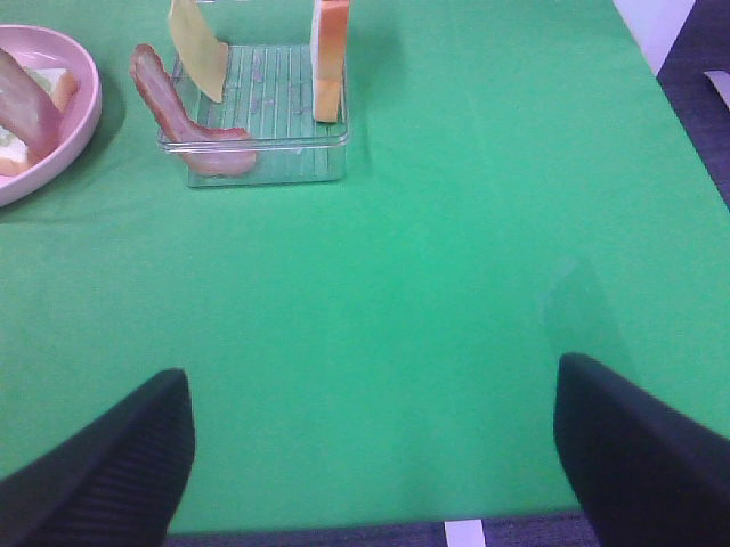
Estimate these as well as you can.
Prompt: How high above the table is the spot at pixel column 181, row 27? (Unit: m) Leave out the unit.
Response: 0.064

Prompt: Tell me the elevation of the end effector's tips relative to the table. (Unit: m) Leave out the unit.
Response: 0.217

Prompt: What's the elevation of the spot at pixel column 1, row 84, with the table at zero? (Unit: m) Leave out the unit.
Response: 0.063

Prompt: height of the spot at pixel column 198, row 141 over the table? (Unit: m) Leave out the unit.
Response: 0.043

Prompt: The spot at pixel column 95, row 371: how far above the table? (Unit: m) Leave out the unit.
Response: 0.000

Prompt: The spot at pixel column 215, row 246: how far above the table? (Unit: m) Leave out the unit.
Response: 0.000

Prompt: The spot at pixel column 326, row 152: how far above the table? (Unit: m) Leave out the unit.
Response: 0.025

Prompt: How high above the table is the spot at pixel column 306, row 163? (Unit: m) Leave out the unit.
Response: 0.016

